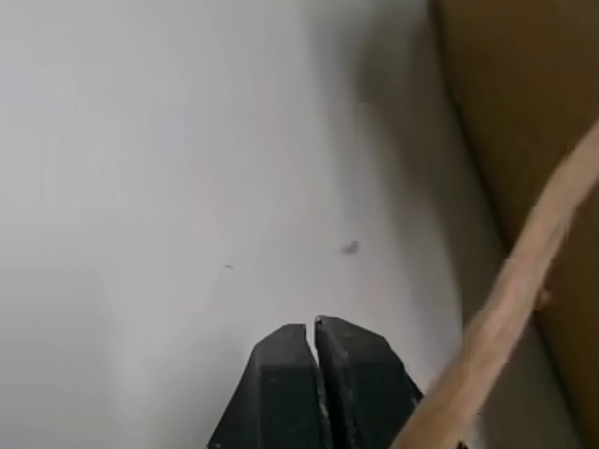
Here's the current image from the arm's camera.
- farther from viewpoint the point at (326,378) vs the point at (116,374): the point at (116,374)
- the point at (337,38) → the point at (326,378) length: 12 centimetres
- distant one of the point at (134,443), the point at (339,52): the point at (339,52)
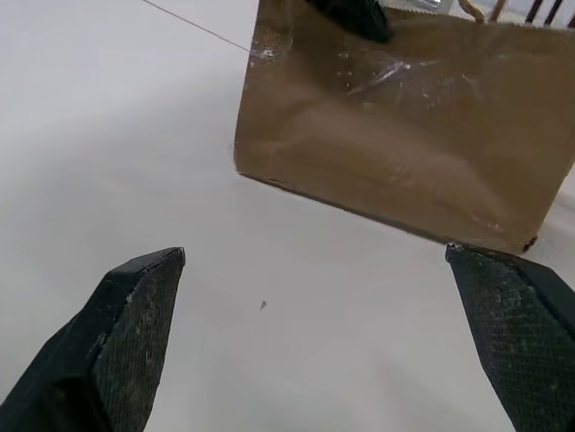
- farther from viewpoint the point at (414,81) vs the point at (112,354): the point at (414,81)
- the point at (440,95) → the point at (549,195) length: 8 centimetres
